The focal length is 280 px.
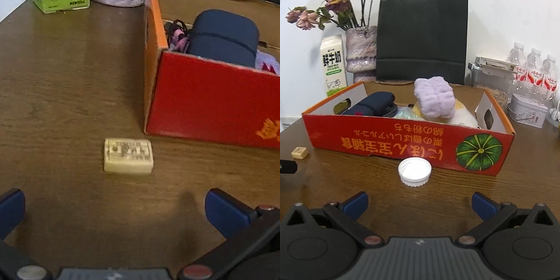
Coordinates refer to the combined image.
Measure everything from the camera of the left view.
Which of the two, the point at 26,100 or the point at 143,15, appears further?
the point at 143,15

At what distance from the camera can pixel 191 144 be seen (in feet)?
0.696

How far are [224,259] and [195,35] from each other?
23.4cm

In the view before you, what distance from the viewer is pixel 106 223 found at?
0.158 m

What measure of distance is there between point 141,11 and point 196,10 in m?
0.087

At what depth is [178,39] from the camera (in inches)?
11.78

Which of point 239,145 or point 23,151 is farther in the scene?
point 239,145

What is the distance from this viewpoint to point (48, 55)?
0.896 feet

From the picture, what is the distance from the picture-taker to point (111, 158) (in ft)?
0.581

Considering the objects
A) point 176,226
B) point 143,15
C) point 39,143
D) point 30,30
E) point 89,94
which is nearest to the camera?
point 176,226

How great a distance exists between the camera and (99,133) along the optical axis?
0.677 feet

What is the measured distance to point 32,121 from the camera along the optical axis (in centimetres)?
20.4

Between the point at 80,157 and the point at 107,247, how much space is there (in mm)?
67

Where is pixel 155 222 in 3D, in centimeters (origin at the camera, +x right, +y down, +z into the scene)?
(1.0, 4.9, 16.3)

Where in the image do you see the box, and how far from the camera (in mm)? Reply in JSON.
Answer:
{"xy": [232, 104], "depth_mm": 186}

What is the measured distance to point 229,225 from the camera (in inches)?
4.61

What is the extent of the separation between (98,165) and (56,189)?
0.033 metres

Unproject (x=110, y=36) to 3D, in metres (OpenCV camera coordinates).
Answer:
(-0.034, -0.123, 0.320)

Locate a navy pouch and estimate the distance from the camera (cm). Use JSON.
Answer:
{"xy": [224, 38], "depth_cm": 25.1}

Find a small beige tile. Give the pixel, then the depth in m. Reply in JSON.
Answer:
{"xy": [128, 155], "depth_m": 0.181}
